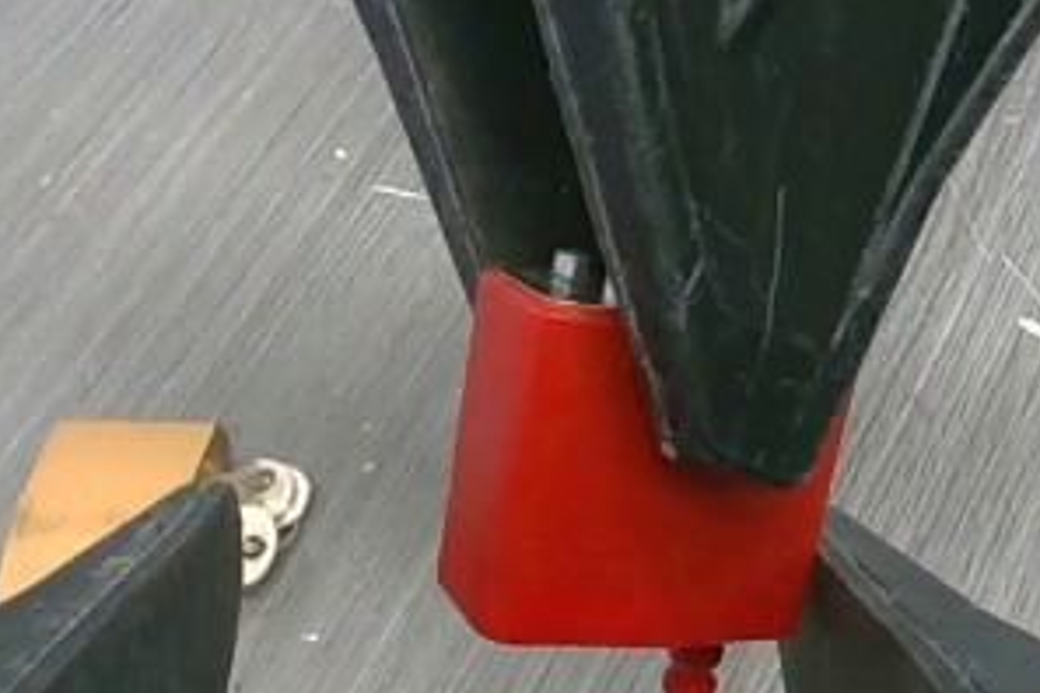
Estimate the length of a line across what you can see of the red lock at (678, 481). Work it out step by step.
Physical size ≈ 3.3 cm
Opposite edges: (458, 450), (829, 503)
Size in the image = sqrt((829 - 458)^2 + (503 - 450)^2) = 375 px
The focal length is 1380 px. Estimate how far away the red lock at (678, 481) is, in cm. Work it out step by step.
Depth = focal length * physical size / size in the image = 1380 * 3.3 / 375 = 12.1 cm
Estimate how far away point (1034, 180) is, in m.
0.350
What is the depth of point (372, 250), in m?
0.374
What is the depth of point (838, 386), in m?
0.111
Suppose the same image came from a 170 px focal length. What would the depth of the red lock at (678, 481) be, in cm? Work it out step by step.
Depth = focal length * physical size / size in the image = 170 * 3.3 / 375 = 1.5 cm
